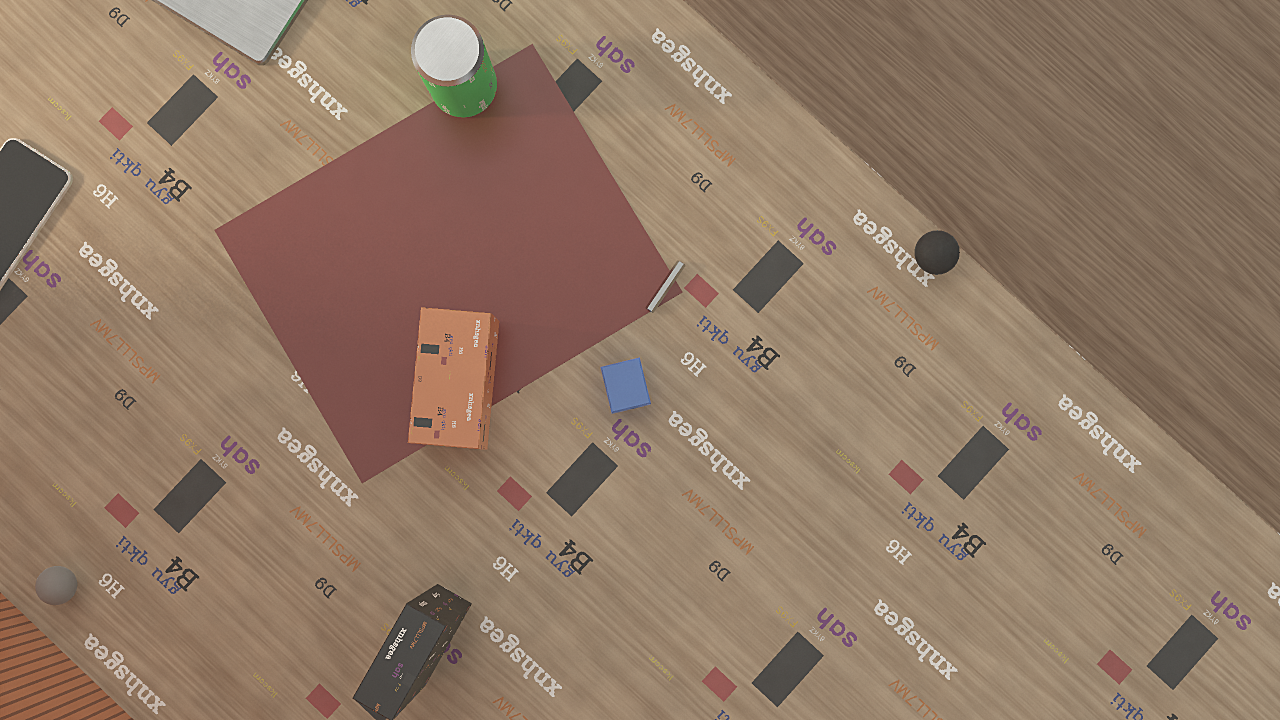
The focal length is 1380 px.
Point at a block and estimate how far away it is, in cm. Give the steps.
Position in the image: (625, 385)
Edges: (620, 362), (631, 408)
Size in the image = √((631 - 620)² + (408 - 362)²) = 47 px
Real size ≈ 4.6 cm
Depth = focal length · real size / size in the image = 1380 · 4.6 / 47 = 135.1 cm
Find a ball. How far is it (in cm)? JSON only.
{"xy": [937, 252], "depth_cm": 131.1}
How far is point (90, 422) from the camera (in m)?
1.340
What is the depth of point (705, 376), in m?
1.344
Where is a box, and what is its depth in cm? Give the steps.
Position in the image: (453, 378)
Edges: (447, 445), (460, 311)
Size in the image = √((460 - 447)² + (445 - 311)²) = 135 px
Real size ≈ 12.4 cm
Depth = focal length · real size / size in the image = 1380 · 12.4 / 135 = 126.8 cm
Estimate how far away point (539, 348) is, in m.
1.345
